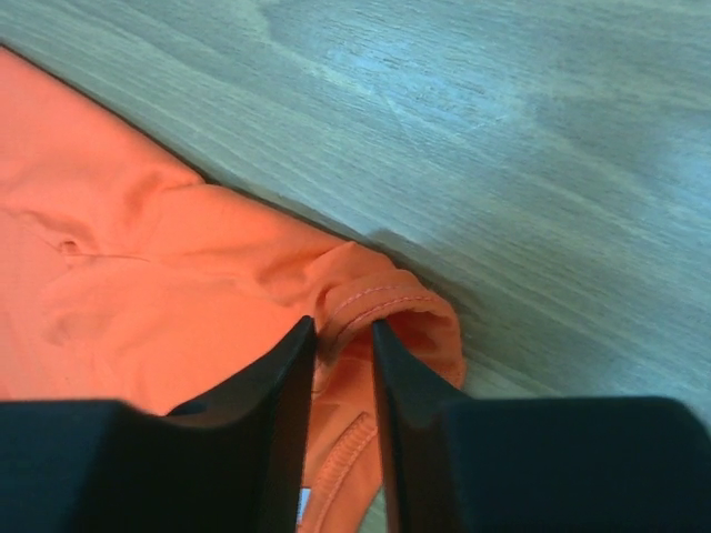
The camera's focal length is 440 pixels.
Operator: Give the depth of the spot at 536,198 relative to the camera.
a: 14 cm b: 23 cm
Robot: a
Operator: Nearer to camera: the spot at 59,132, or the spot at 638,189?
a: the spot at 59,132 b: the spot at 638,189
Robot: b
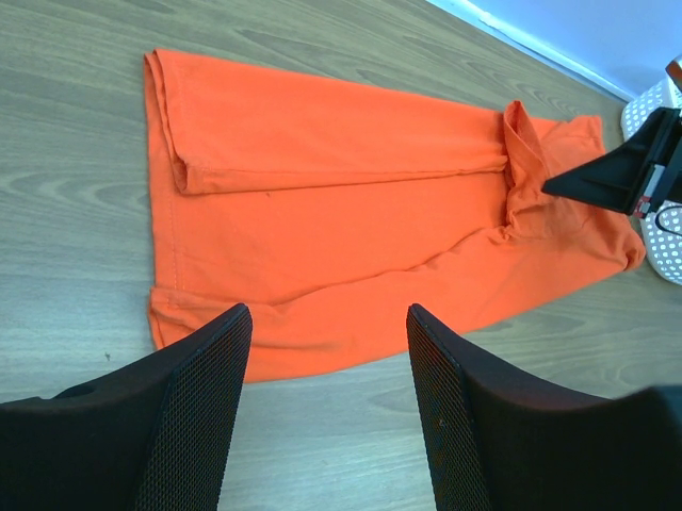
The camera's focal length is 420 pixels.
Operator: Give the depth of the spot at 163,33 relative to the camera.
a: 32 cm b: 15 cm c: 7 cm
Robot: a
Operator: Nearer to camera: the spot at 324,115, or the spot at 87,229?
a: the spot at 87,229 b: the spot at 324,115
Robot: a
